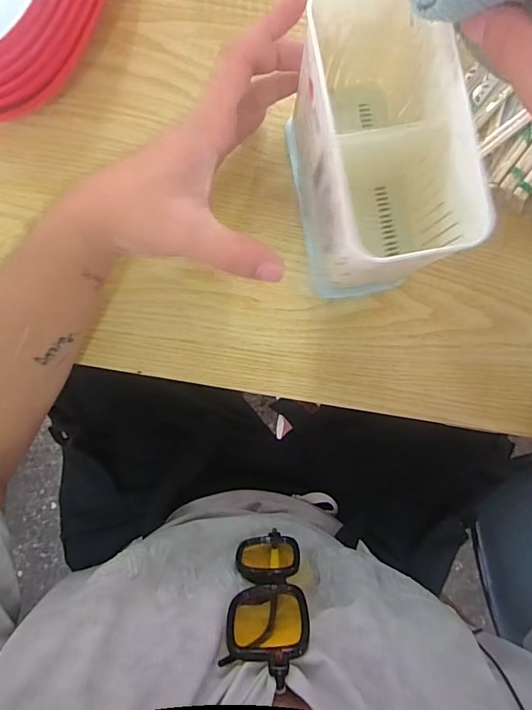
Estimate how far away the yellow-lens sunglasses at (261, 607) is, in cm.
29.9
